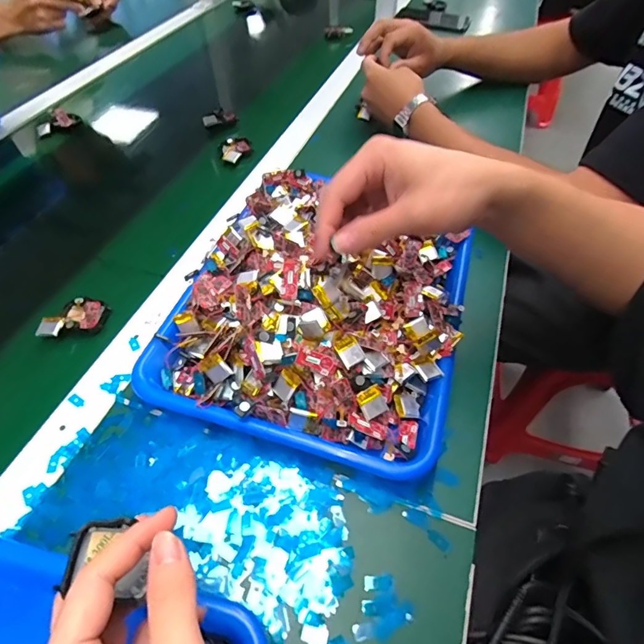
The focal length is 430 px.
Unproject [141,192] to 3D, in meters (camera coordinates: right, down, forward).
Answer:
(-0.522, -0.376, 1.244)

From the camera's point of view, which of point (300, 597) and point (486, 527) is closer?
point (300, 597)

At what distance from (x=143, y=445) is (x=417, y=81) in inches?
21.74

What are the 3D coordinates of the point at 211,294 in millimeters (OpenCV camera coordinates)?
(-95, -24, 369)

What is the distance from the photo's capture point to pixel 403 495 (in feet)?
1.044

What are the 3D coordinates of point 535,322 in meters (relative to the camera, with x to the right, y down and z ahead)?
(0.344, 0.000, 0.691)

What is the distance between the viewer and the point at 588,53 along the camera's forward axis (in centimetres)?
68.1

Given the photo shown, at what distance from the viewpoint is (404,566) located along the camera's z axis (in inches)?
11.44

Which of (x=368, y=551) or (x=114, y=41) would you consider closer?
(x=368, y=551)

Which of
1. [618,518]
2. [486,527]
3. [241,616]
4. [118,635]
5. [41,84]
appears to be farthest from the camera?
[41,84]

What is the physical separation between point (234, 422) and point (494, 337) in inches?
10.05

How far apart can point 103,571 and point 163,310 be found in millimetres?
266

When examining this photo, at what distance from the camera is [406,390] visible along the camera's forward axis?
1.172 feet

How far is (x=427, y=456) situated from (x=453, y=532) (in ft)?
0.181

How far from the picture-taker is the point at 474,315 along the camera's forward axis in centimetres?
42.4

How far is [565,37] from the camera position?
70.1cm

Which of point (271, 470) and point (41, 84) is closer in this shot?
point (271, 470)

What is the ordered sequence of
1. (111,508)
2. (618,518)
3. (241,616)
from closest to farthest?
1. (241,616)
2. (618,518)
3. (111,508)

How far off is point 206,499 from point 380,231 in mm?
229

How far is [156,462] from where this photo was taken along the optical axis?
329 mm

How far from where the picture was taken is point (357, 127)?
669 mm

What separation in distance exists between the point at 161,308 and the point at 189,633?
0.300 metres

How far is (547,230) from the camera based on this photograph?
31.9 centimetres
